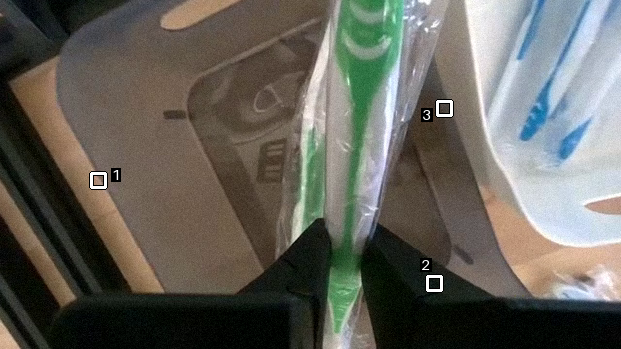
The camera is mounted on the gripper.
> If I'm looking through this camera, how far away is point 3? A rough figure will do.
approx. 7 inches
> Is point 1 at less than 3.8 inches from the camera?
no
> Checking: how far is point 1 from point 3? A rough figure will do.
approx. 9 inches
